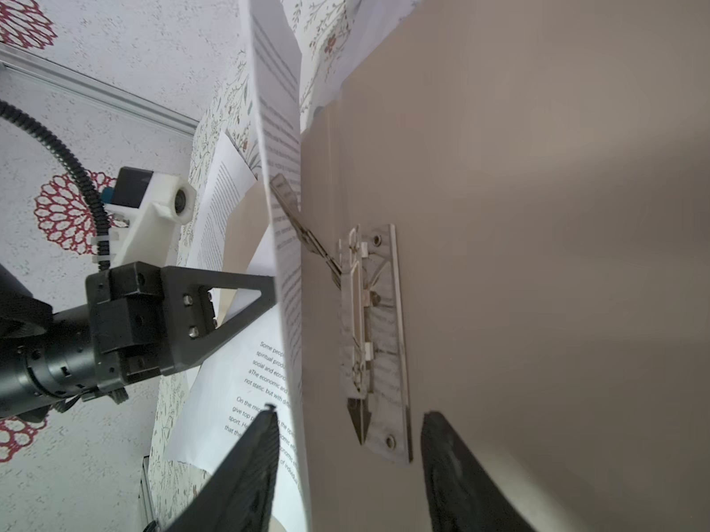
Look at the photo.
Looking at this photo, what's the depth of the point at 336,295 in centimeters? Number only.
17.9
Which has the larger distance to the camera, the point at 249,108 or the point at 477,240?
point at 249,108
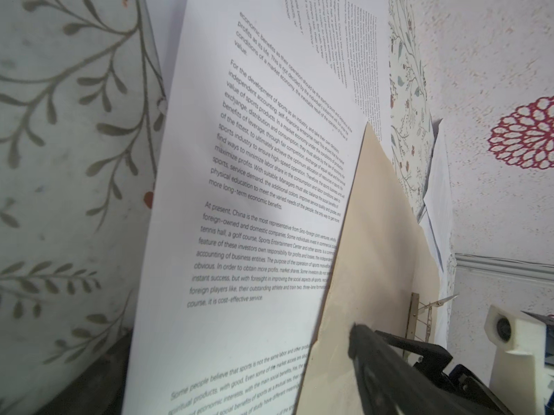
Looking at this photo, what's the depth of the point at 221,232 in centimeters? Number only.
12.0
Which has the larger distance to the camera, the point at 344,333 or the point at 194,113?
point at 344,333
